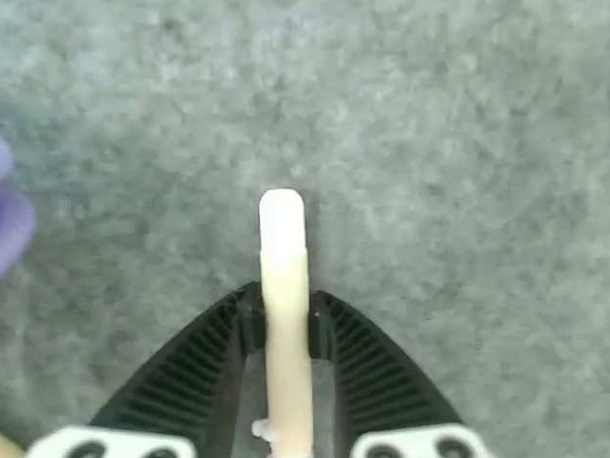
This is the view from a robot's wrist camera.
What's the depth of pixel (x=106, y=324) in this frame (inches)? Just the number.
4.5
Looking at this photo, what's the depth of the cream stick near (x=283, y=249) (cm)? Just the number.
10.8
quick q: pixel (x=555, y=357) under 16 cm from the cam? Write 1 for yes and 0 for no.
1
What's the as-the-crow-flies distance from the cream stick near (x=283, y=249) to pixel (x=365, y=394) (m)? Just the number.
0.039
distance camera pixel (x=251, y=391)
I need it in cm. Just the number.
12.0
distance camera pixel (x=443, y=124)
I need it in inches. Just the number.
4.5
